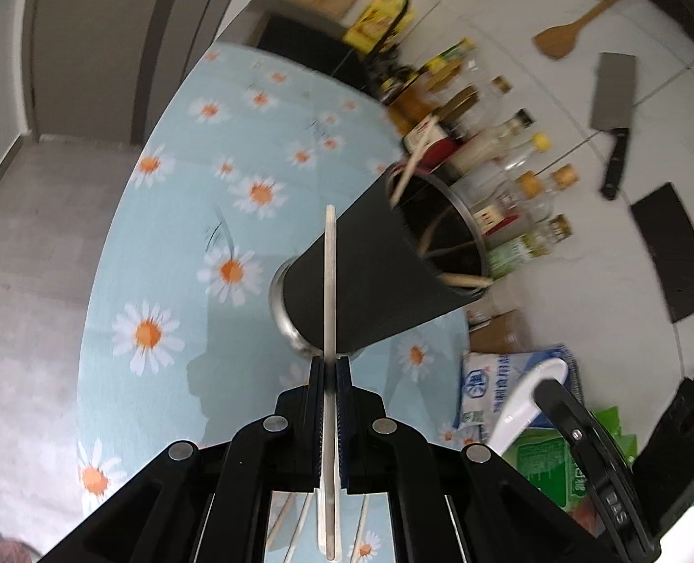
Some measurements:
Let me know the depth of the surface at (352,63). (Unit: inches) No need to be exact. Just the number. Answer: 31
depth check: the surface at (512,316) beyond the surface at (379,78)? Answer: no
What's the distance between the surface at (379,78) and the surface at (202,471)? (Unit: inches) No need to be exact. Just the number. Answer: 36
